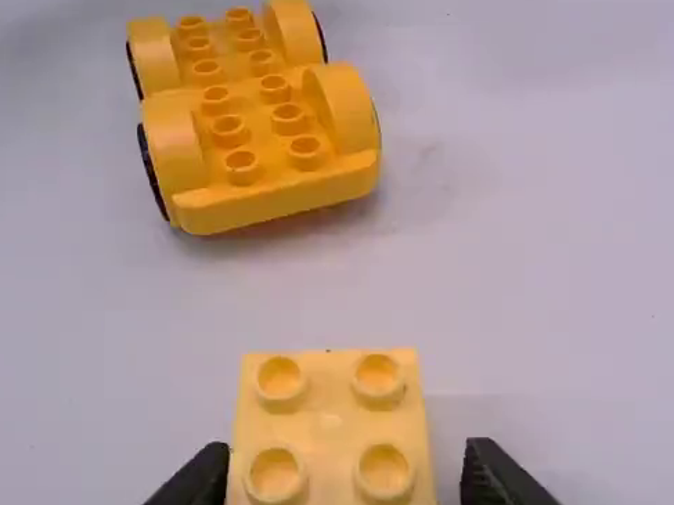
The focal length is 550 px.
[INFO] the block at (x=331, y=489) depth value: 82 millimetres.
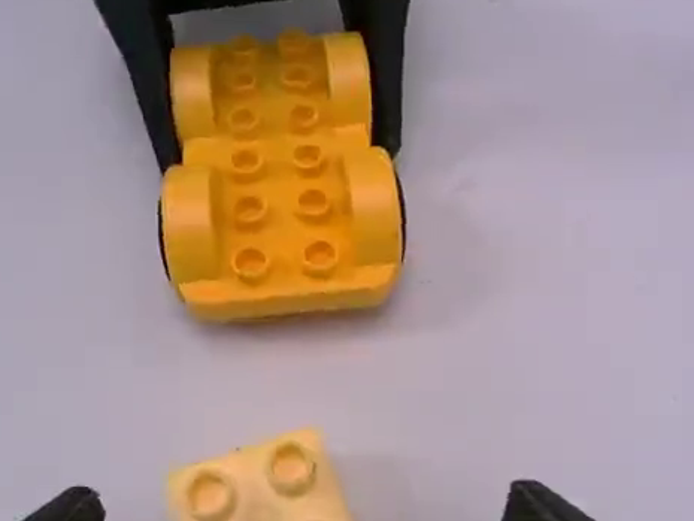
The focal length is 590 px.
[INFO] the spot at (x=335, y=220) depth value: 146 millimetres.
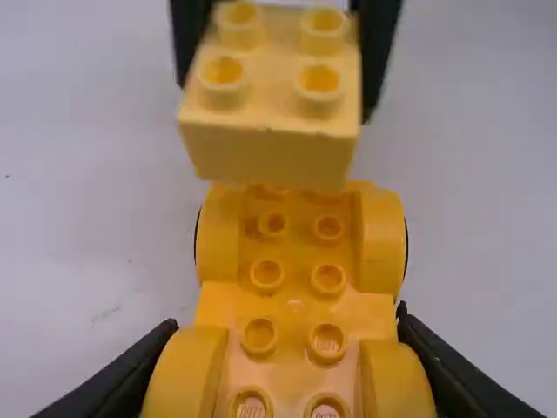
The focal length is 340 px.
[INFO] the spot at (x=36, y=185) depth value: 141 millimetres.
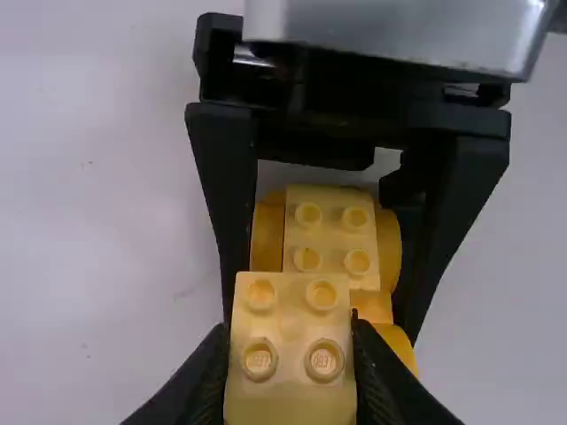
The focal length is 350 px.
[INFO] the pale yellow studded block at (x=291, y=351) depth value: 87 millimetres.
